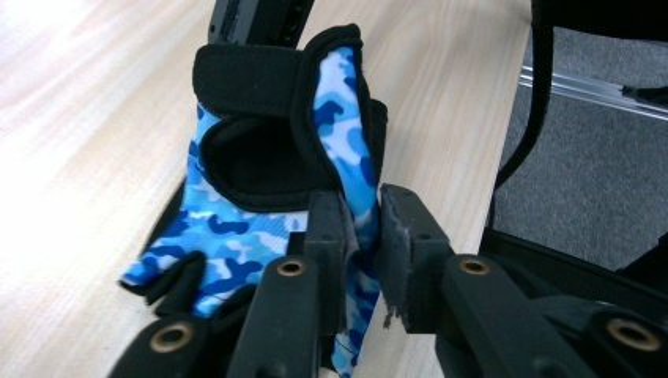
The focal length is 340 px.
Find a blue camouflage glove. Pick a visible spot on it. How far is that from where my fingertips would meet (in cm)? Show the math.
Where the fingertips would meet: at (363, 211), depth ≈ 11.4 cm
Blue camouflage glove: at (304, 98), depth ≈ 9.1 cm
Forward = object depth - fingertip depth = 9.1 - 11.4 = -2.3 cm
Right of the fingertips ≈ -1.7 cm
Down from the fingertips ≈ -3.2 cm
Distance = √(forward² + right² + down²) = √((-2.3)² + (-1.7)² + (-3.2)²) = 4.3 cm
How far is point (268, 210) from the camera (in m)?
0.114
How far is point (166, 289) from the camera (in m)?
0.107
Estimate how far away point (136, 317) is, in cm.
12.9
